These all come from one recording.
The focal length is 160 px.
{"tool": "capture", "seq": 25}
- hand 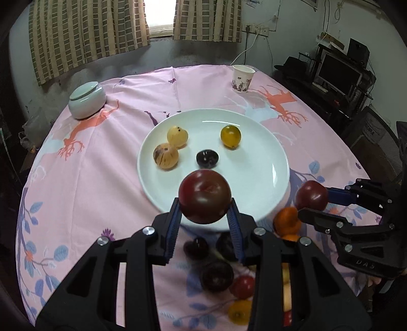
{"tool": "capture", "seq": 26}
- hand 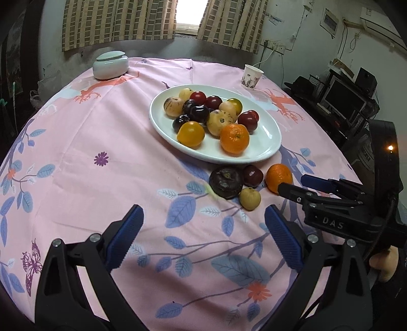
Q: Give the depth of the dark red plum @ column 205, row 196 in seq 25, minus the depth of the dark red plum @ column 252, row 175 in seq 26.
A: -11.1 cm
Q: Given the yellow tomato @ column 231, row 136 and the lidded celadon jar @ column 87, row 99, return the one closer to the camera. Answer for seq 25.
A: The yellow tomato
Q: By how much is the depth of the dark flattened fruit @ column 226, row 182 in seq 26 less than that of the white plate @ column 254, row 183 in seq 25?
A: 5.8 cm
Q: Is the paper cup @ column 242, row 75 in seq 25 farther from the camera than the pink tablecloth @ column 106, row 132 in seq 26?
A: Yes
